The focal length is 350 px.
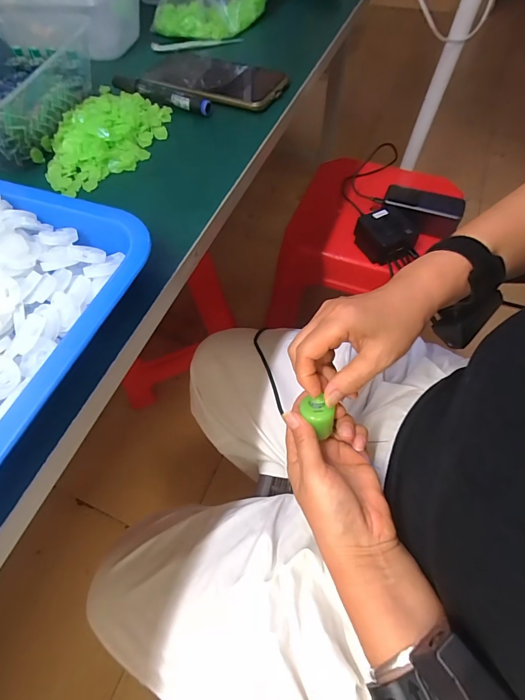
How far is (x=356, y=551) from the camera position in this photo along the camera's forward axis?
26.1 cm

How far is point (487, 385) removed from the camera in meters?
0.250

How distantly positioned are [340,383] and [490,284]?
164mm

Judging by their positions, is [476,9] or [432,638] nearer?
[432,638]

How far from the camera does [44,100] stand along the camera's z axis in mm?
353

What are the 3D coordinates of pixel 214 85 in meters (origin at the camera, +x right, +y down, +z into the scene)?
(-0.084, -0.463, 0.606)

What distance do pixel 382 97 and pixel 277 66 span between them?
1318mm

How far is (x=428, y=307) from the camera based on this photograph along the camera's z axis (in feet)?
0.972

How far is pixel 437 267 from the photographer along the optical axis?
30.8 centimetres

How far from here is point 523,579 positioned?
0.573ft

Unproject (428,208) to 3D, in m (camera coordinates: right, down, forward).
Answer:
(0.280, -0.239, 0.601)

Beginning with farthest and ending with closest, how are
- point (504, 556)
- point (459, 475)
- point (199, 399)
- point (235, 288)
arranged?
point (235, 288)
point (199, 399)
point (459, 475)
point (504, 556)

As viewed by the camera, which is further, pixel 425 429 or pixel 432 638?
pixel 425 429

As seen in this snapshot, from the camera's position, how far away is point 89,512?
2.837 ft

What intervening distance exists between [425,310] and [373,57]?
1.669 meters

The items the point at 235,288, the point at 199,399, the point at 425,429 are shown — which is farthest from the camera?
the point at 235,288

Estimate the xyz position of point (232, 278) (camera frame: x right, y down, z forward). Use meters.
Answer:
(-0.104, -0.247, 1.213)

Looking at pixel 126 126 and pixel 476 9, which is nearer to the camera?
pixel 126 126

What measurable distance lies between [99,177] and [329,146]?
156.2 cm

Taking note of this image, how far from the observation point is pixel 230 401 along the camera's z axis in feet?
1.726

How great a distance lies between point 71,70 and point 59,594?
0.992 m

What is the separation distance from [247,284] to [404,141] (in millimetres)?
1269

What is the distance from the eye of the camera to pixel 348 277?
0.643 m
